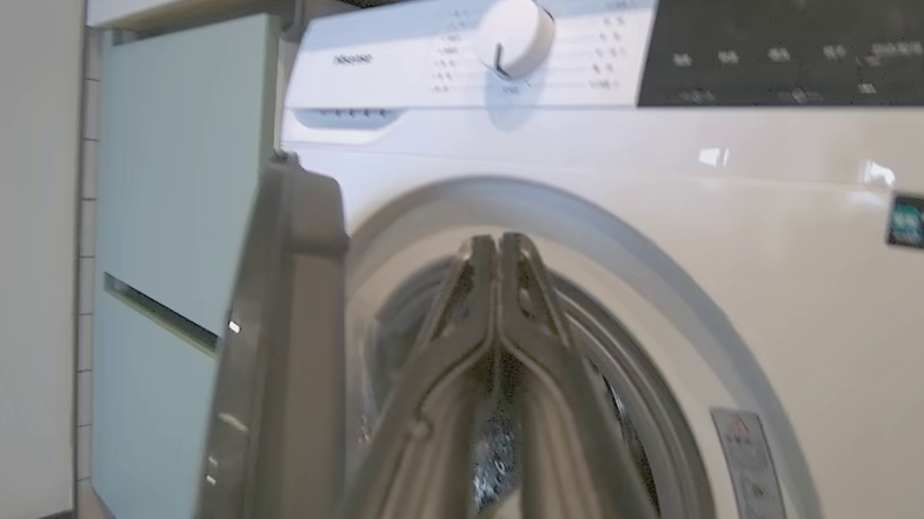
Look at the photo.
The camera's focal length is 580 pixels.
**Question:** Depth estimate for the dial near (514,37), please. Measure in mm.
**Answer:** From the lens, the dial near (514,37) is about 368 millimetres away.

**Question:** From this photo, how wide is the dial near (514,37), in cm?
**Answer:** The dial near (514,37) is approximately 5.1 centimetres in width.

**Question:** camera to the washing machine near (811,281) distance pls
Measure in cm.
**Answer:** Measured from the camera, the washing machine near (811,281) is 27.0 centimetres away.

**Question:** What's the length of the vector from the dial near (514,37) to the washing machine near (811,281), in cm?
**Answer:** Measured point to point, the dial near (514,37) and the washing machine near (811,281) are 21.9 centimetres apart.

